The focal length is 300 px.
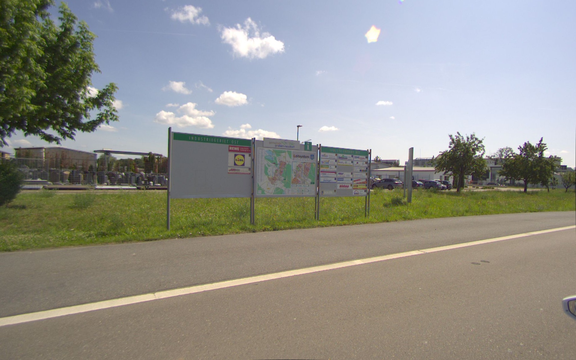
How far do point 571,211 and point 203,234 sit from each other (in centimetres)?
1955

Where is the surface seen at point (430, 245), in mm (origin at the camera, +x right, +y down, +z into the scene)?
(3333, 1454, 7028)

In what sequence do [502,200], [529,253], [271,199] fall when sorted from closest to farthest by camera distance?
[529,253]
[271,199]
[502,200]

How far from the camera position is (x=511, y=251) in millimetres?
6503

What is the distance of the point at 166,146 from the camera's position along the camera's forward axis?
8.15 m

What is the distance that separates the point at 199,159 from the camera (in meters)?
8.68

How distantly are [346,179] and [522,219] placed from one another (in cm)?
788

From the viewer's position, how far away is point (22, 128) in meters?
8.51

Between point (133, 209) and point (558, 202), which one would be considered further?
point (558, 202)

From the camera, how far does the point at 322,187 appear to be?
11010 mm

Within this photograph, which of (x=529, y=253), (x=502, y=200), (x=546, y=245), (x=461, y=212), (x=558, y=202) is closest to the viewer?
(x=529, y=253)

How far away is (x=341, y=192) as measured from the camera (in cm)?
1151

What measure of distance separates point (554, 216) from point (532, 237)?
782cm

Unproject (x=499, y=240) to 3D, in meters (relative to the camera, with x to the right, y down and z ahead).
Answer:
(5.67, 1.51, 7.99)

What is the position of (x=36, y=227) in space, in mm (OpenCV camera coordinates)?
(-6448, 1109, 7509)

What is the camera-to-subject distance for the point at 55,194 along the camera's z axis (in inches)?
437

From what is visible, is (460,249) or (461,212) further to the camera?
(461,212)

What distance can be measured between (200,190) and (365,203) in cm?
866

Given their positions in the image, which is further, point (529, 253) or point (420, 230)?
point (420, 230)

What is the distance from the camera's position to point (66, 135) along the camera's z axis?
9.20 meters

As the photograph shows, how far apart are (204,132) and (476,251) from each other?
24.9 ft

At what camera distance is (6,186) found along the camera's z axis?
841 cm

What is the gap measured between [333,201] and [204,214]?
6.28 meters
